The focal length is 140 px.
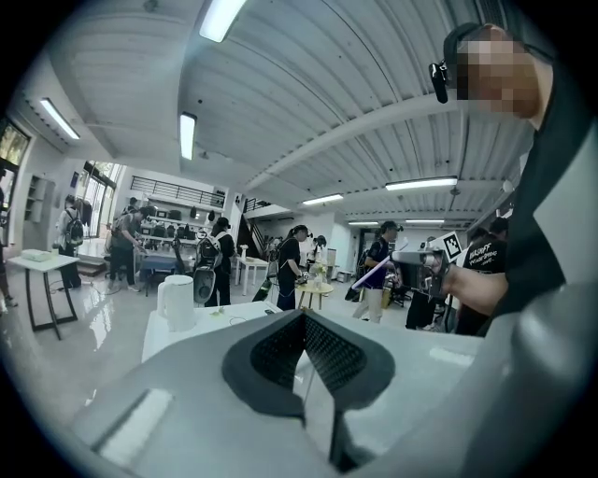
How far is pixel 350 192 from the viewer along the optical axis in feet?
11.70

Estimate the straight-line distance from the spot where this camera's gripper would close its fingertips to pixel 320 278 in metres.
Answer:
1.84

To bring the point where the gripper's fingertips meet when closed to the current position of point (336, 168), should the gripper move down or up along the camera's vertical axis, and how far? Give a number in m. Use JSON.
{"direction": "up", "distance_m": 1.483}

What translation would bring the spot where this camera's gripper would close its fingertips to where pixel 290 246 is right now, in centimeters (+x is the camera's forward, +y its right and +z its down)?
(167.7, -13.8, 2.0)

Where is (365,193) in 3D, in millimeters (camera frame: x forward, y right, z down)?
(3272, 1637, -1170)

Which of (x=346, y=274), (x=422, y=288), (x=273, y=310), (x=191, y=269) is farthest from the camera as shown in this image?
(x=346, y=274)

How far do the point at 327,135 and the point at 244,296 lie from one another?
10.770ft

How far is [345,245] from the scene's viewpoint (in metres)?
4.94

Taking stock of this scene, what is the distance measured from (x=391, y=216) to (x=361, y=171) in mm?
2564

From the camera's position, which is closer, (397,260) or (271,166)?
(397,260)

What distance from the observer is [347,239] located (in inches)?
195.84

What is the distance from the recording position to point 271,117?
150.6 centimetres

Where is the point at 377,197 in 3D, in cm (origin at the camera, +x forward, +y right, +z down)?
(344.7, 205.3, -115.2)

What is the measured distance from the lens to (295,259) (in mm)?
1796

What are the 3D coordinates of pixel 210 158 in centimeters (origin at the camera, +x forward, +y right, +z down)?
(251.5, -193.9, -178.1)

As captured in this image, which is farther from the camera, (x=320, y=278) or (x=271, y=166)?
(x=271, y=166)

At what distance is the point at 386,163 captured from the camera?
82.41 inches

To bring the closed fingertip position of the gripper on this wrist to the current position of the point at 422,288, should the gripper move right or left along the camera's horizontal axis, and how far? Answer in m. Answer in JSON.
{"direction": "right", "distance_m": 0.309}

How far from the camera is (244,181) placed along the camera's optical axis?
3692 millimetres

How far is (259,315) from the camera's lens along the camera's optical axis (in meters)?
0.82

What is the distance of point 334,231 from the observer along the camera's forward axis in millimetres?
4696

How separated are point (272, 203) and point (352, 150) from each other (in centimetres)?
308.6

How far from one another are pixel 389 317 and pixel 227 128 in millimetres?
4468

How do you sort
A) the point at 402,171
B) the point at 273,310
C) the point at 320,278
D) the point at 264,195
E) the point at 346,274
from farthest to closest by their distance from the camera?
1. the point at 346,274
2. the point at 264,195
3. the point at 402,171
4. the point at 320,278
5. the point at 273,310

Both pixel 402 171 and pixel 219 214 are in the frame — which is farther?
pixel 219 214

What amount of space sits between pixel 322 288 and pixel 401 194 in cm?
291.8

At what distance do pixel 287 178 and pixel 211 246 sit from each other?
2476 millimetres
